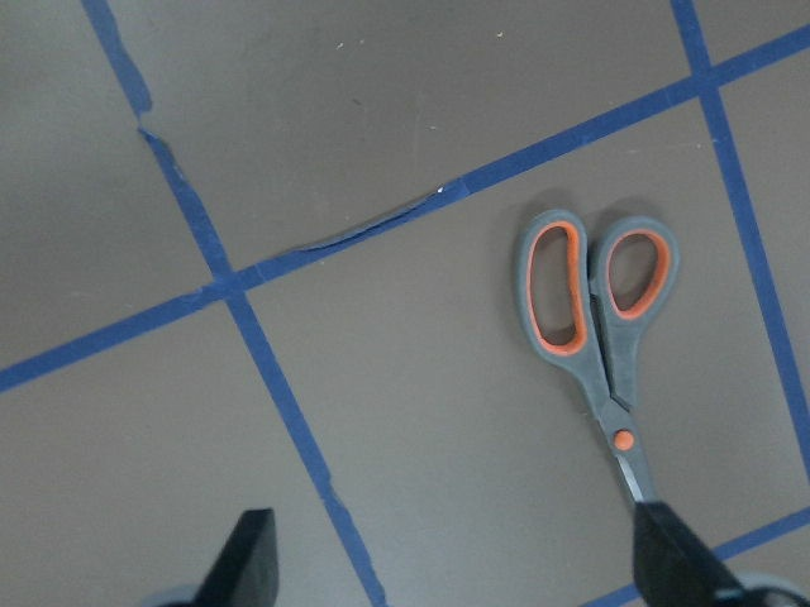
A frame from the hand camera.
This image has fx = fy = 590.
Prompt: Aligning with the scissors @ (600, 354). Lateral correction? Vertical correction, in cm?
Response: 8.0 right; 2.1 up

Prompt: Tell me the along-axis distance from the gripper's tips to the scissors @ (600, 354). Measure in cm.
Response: 12.8

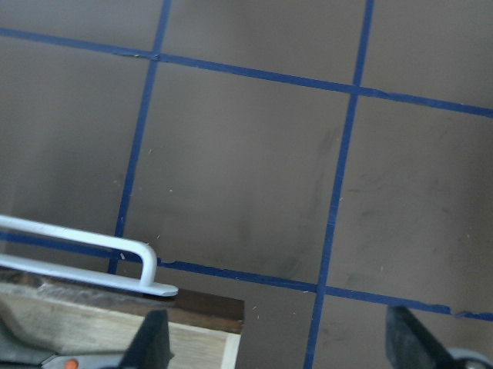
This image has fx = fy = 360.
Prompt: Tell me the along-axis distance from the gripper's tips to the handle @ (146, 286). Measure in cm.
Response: 10.5

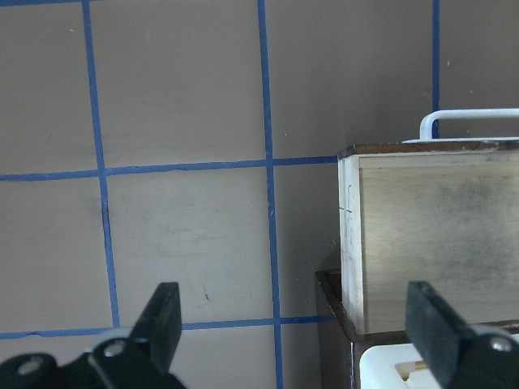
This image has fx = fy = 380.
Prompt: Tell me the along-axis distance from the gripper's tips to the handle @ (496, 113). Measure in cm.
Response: 25.9

